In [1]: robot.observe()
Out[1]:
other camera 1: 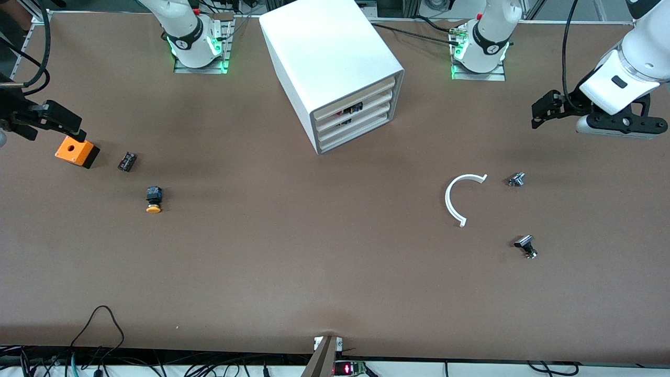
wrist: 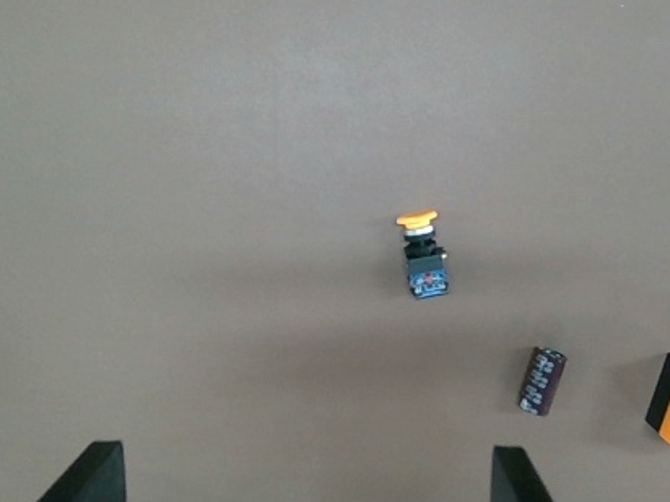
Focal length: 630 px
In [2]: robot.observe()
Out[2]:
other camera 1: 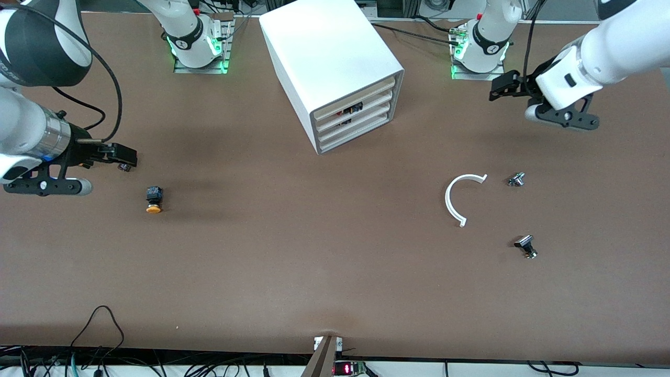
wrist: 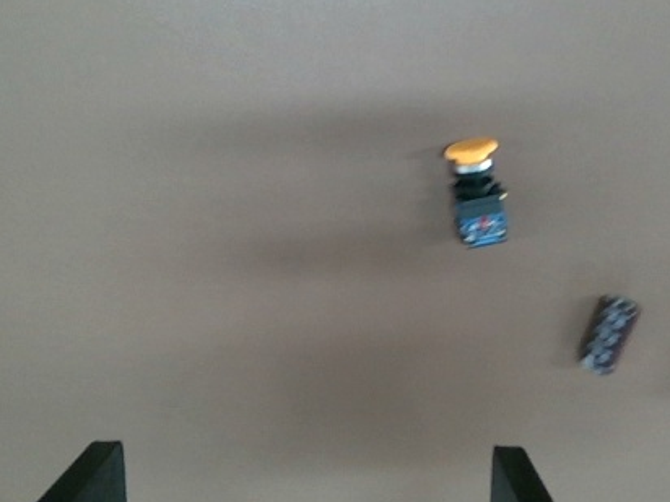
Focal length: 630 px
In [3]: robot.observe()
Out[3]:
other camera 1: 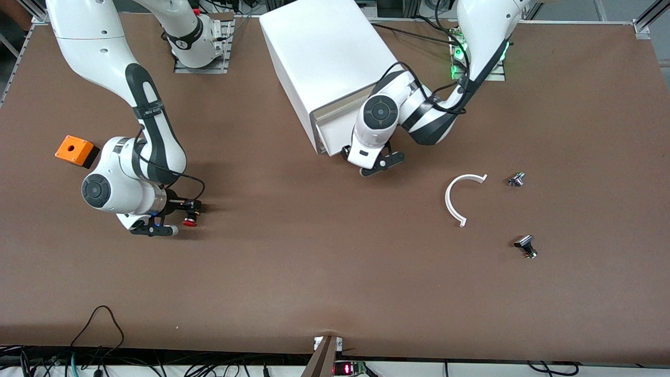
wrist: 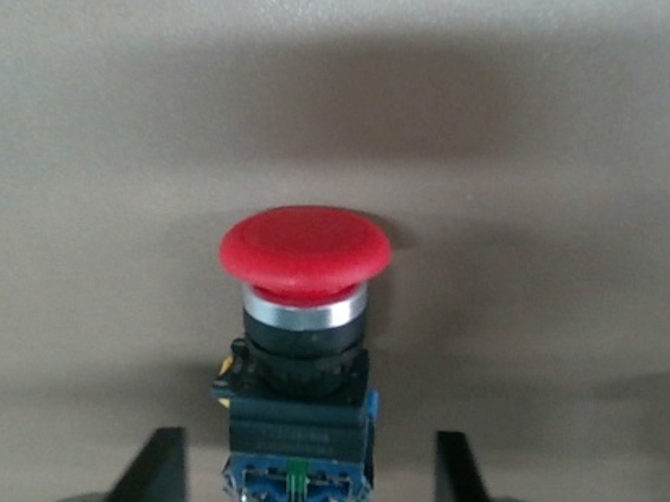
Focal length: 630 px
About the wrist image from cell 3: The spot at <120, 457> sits 20 cm from the camera.
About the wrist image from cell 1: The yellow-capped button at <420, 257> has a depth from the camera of 59 cm.
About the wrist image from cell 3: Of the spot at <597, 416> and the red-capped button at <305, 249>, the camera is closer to the red-capped button at <305, 249>.
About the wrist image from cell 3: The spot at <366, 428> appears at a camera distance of 16 cm.
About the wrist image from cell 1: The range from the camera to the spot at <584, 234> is 61 cm.
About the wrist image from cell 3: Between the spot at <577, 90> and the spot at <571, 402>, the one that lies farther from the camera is the spot at <571, 402>.
